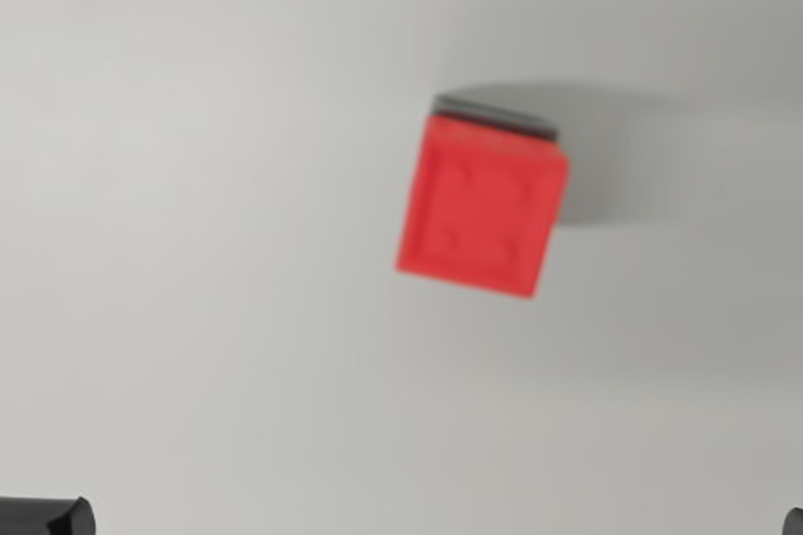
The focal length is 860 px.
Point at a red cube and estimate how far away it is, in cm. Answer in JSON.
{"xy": [488, 184], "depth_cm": 31.5}
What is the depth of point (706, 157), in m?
0.418
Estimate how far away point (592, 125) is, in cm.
41.2
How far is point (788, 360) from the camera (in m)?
0.447
